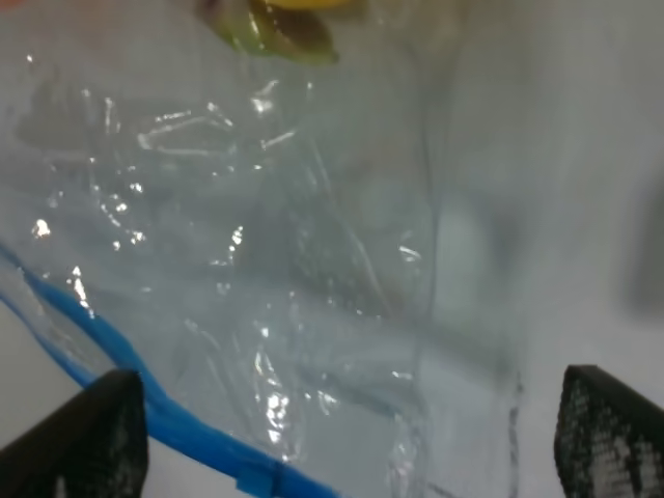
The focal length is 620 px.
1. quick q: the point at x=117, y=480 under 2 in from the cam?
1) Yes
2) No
2)
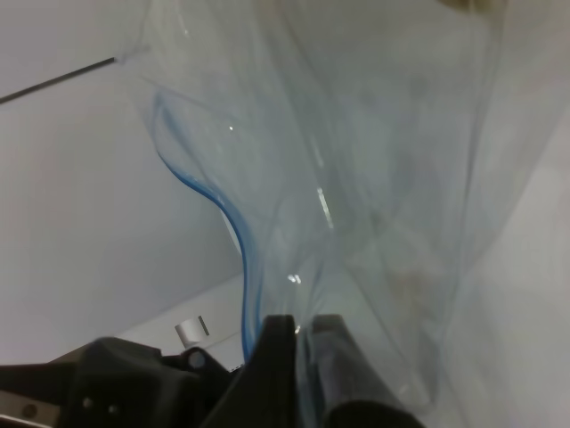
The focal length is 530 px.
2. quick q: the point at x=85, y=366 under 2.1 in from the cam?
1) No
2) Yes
1)
